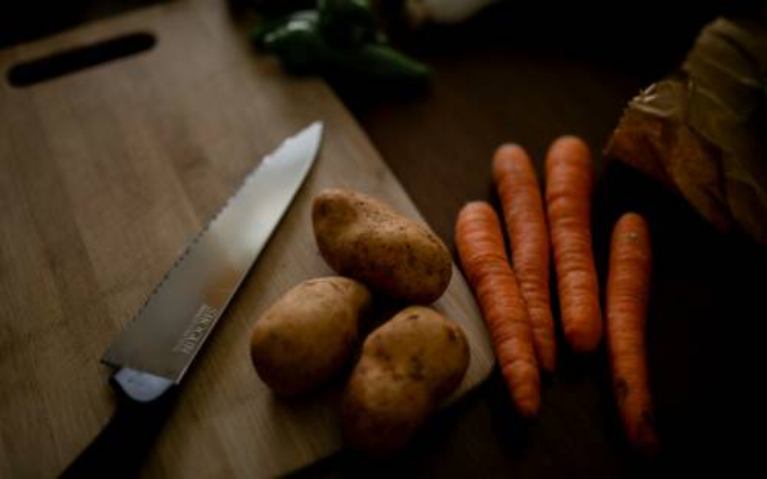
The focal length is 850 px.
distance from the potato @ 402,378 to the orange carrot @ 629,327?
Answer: 160 millimeters
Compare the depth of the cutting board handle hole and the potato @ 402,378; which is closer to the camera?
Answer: The potato
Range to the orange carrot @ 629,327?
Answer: 518 millimeters
